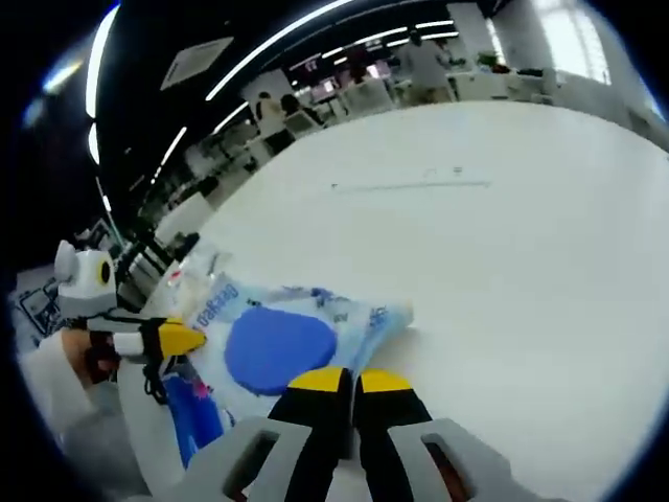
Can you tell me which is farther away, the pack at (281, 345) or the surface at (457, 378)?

Farther: the pack at (281, 345)

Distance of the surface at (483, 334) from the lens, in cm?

About 12.0 centimetres.

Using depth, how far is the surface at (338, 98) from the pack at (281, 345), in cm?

I get 368.2 centimetres.

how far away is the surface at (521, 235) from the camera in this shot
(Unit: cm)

It's about 15.3 centimetres away.

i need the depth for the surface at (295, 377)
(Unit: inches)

Its depth is about 4.9 inches.

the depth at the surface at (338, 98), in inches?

The depth is 109.0 inches.

